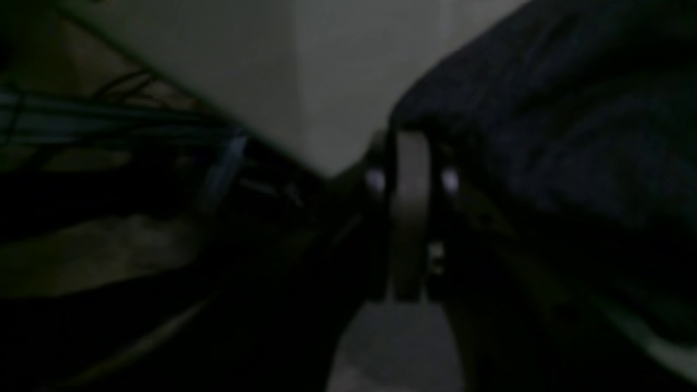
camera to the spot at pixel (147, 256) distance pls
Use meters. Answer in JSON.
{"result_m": 1.132}
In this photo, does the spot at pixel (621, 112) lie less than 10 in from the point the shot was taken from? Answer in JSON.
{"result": true}
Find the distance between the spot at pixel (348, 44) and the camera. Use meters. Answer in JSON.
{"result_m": 0.183}
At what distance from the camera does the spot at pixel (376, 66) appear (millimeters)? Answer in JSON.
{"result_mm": 180}
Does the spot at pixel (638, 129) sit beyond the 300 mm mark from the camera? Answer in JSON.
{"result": false}
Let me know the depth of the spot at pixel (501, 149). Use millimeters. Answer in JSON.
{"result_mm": 155}
